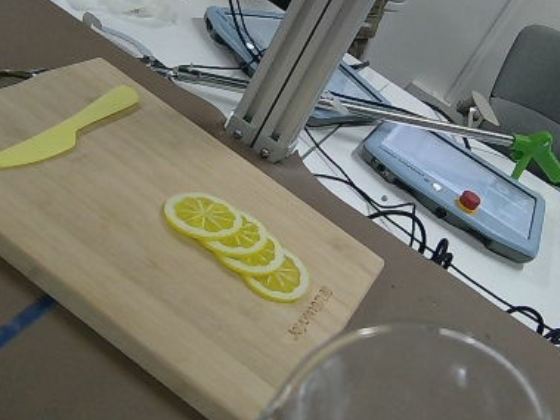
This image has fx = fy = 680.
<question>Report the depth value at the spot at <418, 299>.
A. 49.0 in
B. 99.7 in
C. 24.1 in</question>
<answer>C. 24.1 in</answer>
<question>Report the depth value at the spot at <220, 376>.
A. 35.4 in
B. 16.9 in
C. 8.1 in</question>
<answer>B. 16.9 in</answer>
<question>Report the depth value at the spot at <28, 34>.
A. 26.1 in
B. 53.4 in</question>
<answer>A. 26.1 in</answer>
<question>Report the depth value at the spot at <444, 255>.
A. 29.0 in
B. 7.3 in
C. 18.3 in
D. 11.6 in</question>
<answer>A. 29.0 in</answer>
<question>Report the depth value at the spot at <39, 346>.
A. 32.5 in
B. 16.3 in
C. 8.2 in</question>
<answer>B. 16.3 in</answer>
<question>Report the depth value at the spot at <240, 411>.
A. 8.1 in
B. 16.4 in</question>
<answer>B. 16.4 in</answer>
